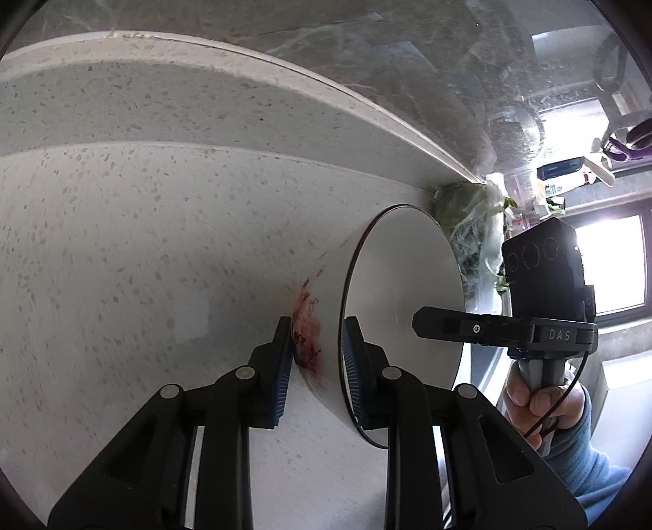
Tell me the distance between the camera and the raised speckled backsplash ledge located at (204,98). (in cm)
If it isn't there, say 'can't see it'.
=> roughly 8.5 cm
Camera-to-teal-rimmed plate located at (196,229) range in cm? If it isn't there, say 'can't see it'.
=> can't see it
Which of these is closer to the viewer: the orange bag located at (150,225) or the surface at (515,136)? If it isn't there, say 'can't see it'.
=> can't see it
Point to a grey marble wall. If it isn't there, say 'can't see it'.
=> (407,61)
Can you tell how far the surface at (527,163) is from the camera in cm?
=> roughly 24.0 cm
